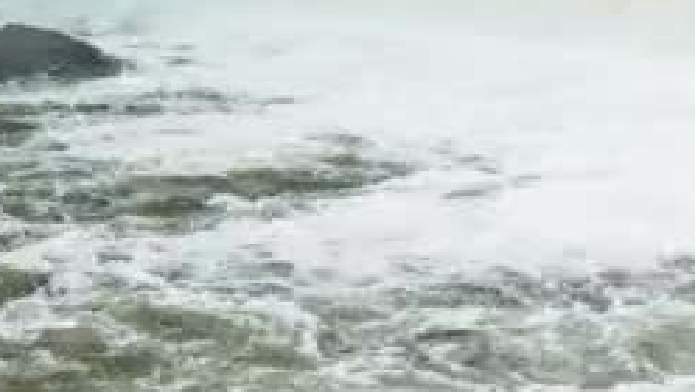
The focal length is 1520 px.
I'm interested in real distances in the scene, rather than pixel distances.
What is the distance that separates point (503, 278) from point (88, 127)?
3490mm

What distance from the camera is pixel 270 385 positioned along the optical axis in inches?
198

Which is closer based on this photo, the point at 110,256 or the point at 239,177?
the point at 110,256

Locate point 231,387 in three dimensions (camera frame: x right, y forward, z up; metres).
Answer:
(-0.38, 5.00, -0.62)

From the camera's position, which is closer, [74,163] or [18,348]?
[18,348]

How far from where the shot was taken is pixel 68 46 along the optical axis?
10517mm

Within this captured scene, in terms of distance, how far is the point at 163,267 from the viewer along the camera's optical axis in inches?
247

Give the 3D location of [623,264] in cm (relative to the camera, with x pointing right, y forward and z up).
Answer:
(114, 637, -28)

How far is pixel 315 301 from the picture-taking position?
590 cm

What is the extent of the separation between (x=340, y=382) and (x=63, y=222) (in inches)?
89.0

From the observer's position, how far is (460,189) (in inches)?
295

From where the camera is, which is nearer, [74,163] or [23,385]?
[23,385]

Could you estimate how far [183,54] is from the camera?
11.3 m

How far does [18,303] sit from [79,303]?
0.77ft

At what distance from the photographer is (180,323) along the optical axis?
5605 mm

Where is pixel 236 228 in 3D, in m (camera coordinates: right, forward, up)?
(-0.50, 6.82, -0.14)

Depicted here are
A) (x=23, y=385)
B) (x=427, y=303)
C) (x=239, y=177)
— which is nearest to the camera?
(x=23, y=385)

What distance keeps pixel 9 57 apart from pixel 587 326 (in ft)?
19.0

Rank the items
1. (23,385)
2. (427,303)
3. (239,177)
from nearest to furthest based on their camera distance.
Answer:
(23,385) < (427,303) < (239,177)

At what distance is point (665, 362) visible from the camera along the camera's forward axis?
5285 mm

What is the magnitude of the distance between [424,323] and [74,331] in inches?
50.6

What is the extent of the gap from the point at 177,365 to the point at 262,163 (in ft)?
9.49

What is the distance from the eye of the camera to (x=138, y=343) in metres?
5.39
